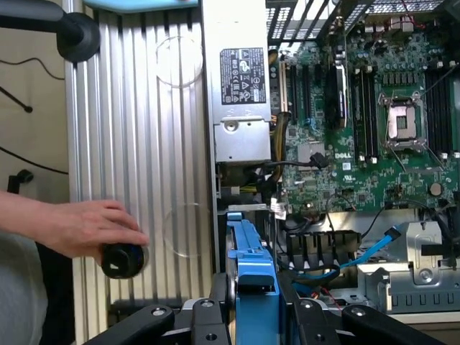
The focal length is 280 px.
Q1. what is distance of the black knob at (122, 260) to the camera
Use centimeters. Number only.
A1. 44

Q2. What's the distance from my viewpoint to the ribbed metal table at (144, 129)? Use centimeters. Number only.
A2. 49

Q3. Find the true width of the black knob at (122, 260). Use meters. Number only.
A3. 0.07

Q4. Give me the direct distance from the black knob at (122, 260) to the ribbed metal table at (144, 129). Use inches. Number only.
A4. 9

